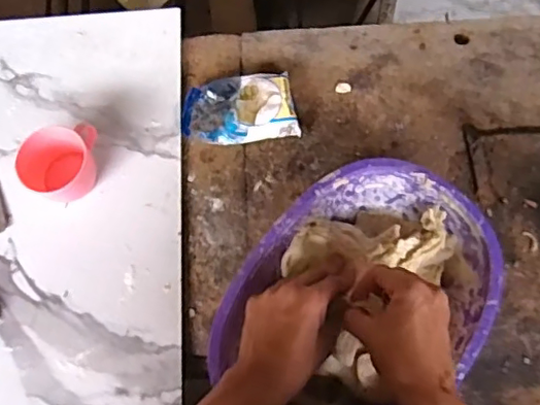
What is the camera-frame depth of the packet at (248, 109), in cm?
71.1
